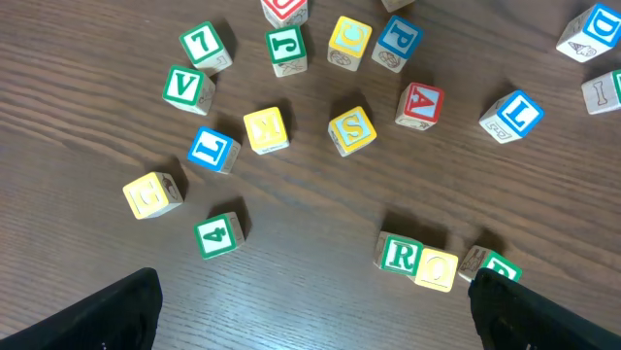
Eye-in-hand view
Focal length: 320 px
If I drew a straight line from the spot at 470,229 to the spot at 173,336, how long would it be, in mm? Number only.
282
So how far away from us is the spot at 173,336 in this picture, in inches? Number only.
10.9
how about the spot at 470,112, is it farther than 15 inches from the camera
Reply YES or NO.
NO
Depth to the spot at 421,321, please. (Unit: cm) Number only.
27.7
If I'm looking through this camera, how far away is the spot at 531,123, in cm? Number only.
25.7
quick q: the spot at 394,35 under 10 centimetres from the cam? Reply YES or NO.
NO
